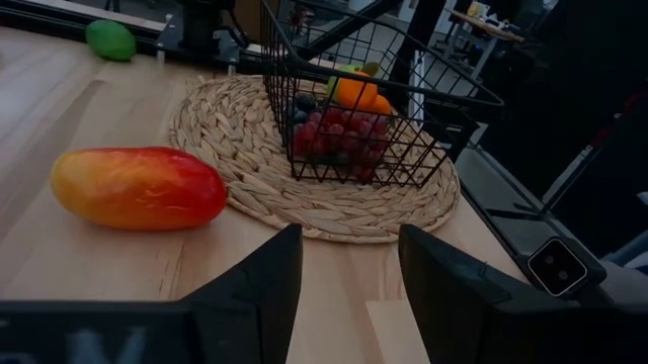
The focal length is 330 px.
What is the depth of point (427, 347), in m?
0.086
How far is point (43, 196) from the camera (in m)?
0.251
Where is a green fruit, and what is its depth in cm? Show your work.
Location: (108, 36)
Endpoints: (107, 58), (114, 21)
Span in the image = √((114 − 107)² + (58 − 21)²) = 38 px
Actual span ≈ 5.2 cm
Depth = focal length × actual span / span in the image = 330 × 5.2 / 38 = 45.2 cm
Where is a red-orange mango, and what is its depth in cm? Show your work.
Location: (136, 188)
Endpoints: (138, 148), (138, 230)
Span in the image = 230 − 148 = 82 px
Actual span ≈ 6.0 cm
Depth = focal length × actual span / span in the image = 330 × 6.0 / 82 = 24.1 cm
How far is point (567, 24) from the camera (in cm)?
237.2
